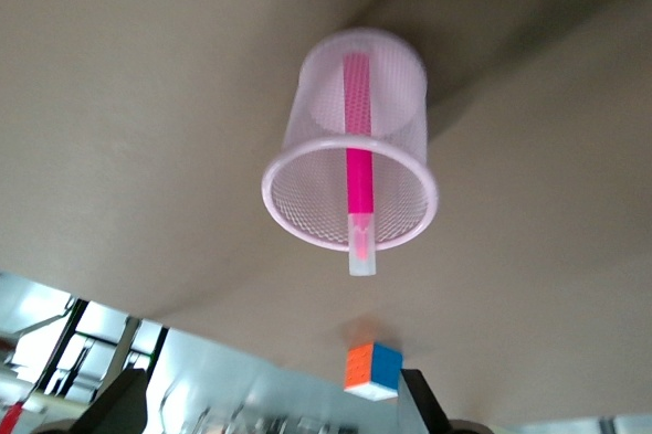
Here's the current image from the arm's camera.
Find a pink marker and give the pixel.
(358, 158)
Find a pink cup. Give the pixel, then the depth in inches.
(308, 125), 7.9 inches
